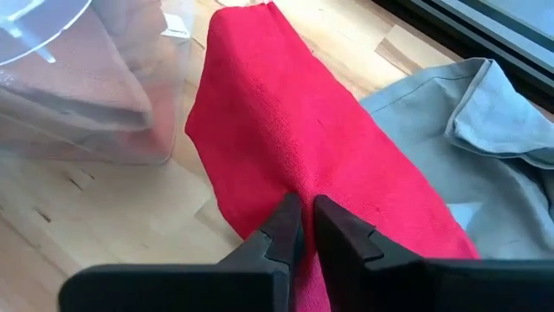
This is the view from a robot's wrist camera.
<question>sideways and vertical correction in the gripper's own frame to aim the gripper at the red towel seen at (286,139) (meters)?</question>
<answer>You'd move 0.008 meters left and 0.023 meters up.</answer>
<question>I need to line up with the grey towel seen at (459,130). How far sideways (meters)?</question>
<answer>My estimate is 0.123 meters right.</answer>
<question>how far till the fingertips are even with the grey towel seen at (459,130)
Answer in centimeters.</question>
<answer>Approx. 10.6 centimeters.</answer>
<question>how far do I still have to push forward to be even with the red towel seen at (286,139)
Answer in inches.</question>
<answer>Something like 0.5 inches.</answer>
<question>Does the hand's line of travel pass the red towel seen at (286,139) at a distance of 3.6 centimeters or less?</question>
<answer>Yes.</answer>
